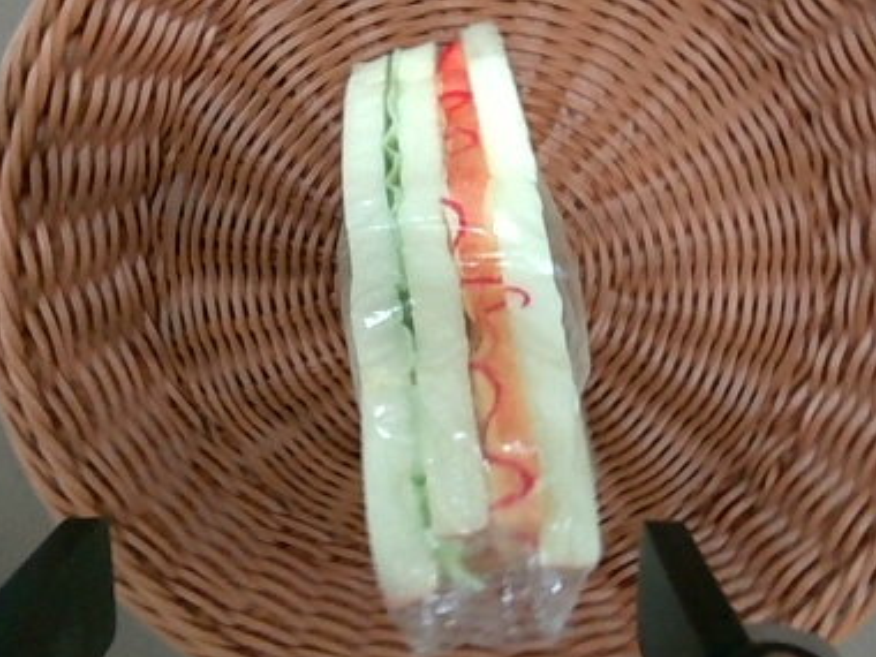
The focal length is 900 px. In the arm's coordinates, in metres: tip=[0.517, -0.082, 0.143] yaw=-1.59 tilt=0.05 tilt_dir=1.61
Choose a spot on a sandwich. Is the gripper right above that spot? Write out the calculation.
Sandwich: at (466, 353)
Spot straight below the gripper: (397, 475)
Gap right in the image ≈ 0.015 m
Gap up in the image ≈ 0.023 m
Image right, in the arm's axes = (cos(yaw), sin(yaw)) = (cos(-1.59), sin(-1.59)) = (-0.019, -1.000)
Image up, in the arm's axes = (-sin(yaw), cos(yaw)) = (1.000, -0.019)
Move = gap right × image right + gap up × image up = 0.015 × (-0.019, -1.000) + 0.023 × (1.000, -0.019) = (0.023, -0.015) m
Target = tip + move = (0.517, -0.082) + (0.023, -0.015) = (0.540, -0.097) m
Length of the move = √(0.023² + (-0.015)²) = 0.027 m
Lined up (within 0.02 m)? 0.027 ≥ 0.02, so no
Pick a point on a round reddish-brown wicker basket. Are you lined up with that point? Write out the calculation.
Round reddish-brown wicker basket: at (789, 146)
Spot straight below the gripper: (397, 475)
Gap right in the image ≈ 0.112 m
Gap up in the image ≈ 0.063 m
Image right, in the arm's axes = (cos(yaw), sin(yaw)) = (cos(-1.59), sin(-1.59)) = (-0.019, -1.000)
Image up, in the arm's axes = (-sin(yaw), cos(yaw)) = (1.000, -0.019)
Move = gap right × image right + gap up × image up = 0.112 × (-0.019, -1.000) + 0.063 × (1.000, -0.019) = (0.061, -0.113) m
Target = tip + move = (0.517, -0.082) + (0.061, -0.113) = (0.578, -0.195) m
Length of the move = √(0.061² + (-0.113)²) = 0.128 m
Lined up (within 0.02 m)? 0.128 ≥ 0.02, so no
